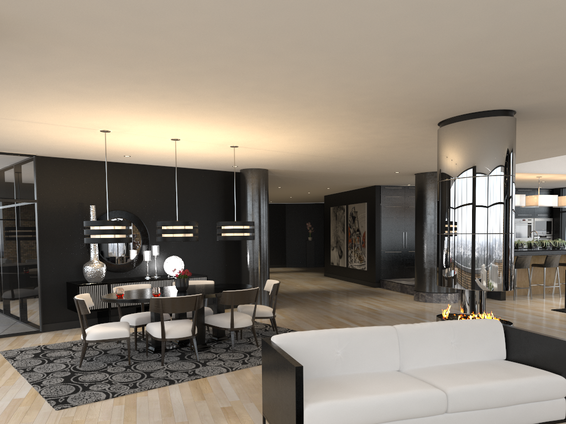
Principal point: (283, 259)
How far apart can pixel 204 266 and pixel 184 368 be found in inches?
161

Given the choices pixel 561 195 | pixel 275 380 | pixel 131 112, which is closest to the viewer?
pixel 275 380

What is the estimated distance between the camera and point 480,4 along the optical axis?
103 inches

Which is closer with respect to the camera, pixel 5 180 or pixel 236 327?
pixel 236 327

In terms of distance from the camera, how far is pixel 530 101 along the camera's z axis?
4631mm

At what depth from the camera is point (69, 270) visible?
783 centimetres

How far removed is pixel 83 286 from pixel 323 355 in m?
5.13

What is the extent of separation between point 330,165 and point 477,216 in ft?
13.9

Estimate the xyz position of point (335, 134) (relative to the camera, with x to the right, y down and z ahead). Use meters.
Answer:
(0.66, -1.55, 6.09)

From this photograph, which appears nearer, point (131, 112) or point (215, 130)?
point (131, 112)

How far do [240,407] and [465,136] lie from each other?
3541 mm

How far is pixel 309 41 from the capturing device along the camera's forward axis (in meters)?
3.10

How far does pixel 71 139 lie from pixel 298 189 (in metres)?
8.23

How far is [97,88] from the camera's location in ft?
13.3

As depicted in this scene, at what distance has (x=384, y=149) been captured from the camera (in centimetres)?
729

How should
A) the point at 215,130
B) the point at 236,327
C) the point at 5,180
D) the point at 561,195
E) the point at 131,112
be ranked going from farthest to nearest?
the point at 561,195 → the point at 5,180 → the point at 236,327 → the point at 215,130 → the point at 131,112

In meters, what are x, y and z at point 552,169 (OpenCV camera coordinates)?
(5.90, -1.96, 10.68)

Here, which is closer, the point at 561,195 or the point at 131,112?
the point at 131,112

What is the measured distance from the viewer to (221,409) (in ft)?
13.8

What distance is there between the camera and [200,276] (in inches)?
340

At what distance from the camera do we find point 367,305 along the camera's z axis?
999 cm

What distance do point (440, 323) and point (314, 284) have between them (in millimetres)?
10368

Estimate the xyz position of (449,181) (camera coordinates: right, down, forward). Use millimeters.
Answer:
(1804, -835, 5299)
